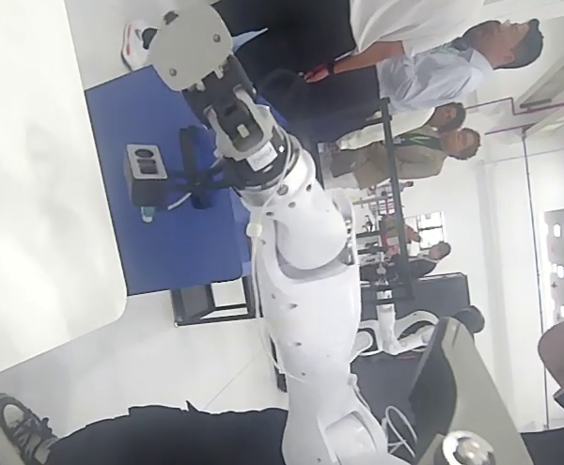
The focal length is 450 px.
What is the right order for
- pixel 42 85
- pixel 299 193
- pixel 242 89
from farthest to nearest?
pixel 42 85, pixel 299 193, pixel 242 89

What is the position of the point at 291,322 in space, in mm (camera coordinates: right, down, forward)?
(11, 98, 492)

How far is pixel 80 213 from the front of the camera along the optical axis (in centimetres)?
61.7

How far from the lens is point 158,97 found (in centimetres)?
81.3

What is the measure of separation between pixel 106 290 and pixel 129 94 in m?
0.39

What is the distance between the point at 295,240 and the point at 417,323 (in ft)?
10.27

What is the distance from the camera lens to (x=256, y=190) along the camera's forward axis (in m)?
0.44

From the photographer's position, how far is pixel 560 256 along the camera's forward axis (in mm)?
6330

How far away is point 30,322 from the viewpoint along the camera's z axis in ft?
1.60

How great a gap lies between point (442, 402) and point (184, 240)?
0.73m

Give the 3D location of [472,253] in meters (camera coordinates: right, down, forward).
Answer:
(2.495, 0.290, 6.304)

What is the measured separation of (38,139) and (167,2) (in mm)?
2419

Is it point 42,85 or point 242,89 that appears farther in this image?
point 42,85

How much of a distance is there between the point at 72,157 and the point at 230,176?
318mm

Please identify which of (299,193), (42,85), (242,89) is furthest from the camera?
(42,85)

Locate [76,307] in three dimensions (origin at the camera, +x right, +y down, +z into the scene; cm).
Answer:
(-27.5, 9.8, 56.8)

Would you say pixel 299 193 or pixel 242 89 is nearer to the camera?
pixel 242 89

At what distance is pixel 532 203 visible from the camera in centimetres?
649.3

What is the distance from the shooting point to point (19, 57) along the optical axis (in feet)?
1.85

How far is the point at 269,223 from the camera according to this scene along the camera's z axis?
0.47 m

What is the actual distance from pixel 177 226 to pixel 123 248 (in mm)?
123

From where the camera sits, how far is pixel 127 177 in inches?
16.39
